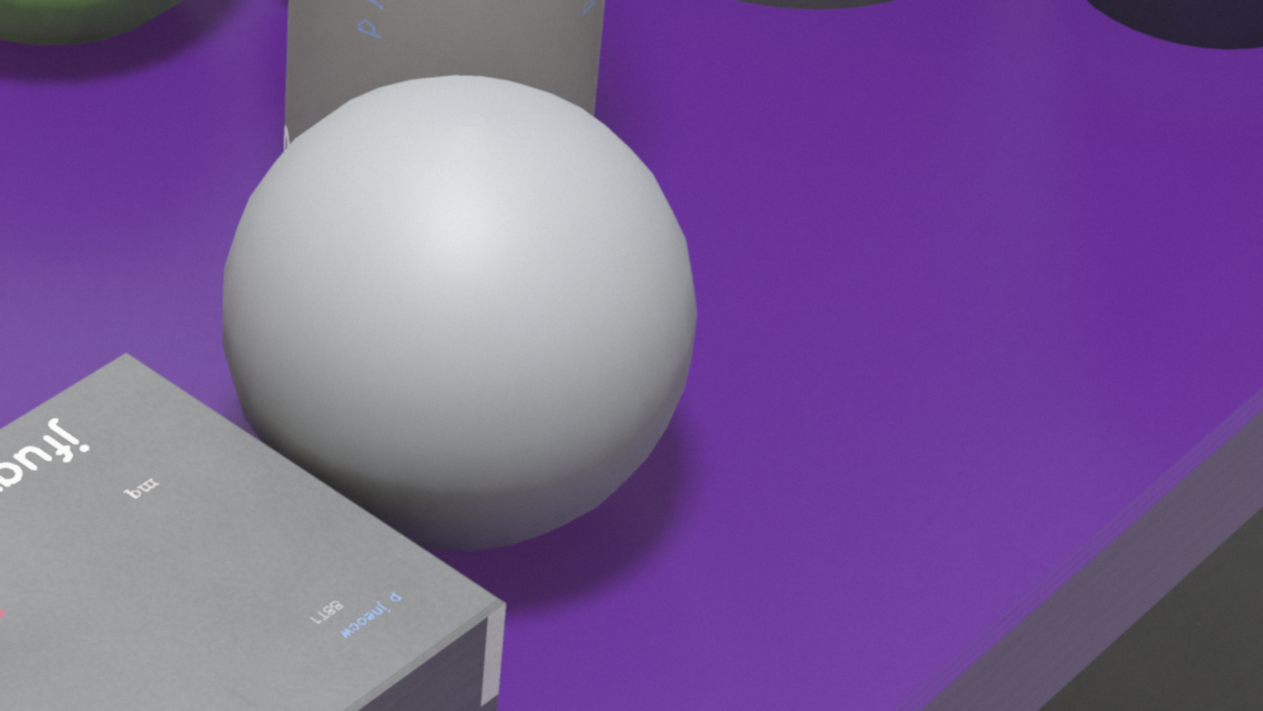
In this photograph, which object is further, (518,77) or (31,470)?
(518,77)

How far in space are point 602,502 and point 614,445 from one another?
18 millimetres

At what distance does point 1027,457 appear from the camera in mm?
578

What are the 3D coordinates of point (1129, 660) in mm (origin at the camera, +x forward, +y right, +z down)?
(1353, 176, 108)

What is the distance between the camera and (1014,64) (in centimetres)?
65.8

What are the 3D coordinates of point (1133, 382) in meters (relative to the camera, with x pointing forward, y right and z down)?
(0.594, 0.078, 0.004)

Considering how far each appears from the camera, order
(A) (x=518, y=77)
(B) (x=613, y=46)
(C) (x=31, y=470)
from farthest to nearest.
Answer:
(B) (x=613, y=46)
(A) (x=518, y=77)
(C) (x=31, y=470)

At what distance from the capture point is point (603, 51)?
651 mm

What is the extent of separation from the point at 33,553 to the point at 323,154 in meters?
0.067

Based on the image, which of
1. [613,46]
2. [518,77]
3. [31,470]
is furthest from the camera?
[613,46]

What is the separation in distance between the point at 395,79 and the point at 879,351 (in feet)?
0.294

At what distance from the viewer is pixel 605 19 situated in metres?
0.658

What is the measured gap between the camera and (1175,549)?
1.944 feet

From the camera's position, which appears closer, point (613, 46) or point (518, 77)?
point (518, 77)

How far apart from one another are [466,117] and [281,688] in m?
0.084

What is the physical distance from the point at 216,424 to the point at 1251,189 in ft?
0.645

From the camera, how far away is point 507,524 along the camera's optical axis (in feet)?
1.727

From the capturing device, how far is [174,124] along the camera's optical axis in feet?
2.051

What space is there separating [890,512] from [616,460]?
2.25 inches

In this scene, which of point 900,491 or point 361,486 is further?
point 900,491

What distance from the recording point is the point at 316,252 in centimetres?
51.4

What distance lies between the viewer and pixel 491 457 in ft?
1.686

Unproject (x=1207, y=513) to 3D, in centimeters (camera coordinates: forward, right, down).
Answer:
(59.7, 9.0, 2.5)
